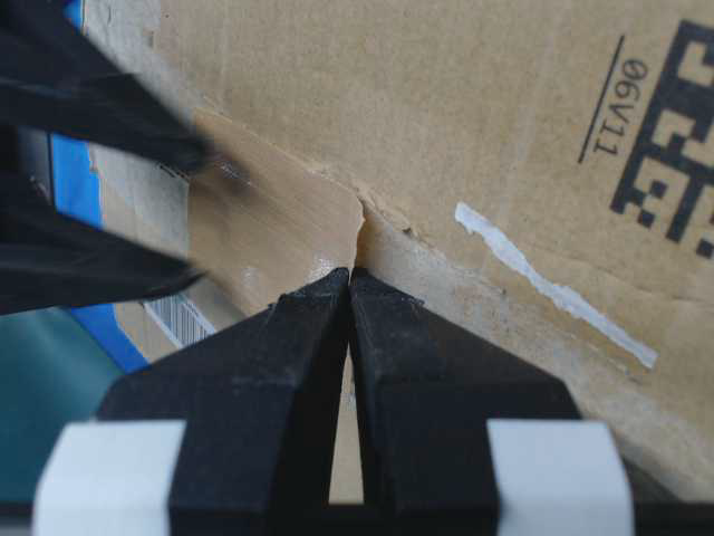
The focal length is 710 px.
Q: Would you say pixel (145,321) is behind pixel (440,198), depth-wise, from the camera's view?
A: Yes
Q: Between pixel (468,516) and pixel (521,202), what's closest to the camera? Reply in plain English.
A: Looks like pixel (468,516).
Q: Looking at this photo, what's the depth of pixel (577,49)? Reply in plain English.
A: Somewhere near 0.09 m.
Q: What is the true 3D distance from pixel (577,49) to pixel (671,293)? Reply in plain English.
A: I'd say 0.03 m.
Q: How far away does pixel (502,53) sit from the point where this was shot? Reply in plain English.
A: The depth is 0.10 m.
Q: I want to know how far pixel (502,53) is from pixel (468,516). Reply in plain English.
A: My estimate is 0.07 m.
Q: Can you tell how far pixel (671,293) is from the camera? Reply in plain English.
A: The camera is 0.09 m from pixel (671,293).
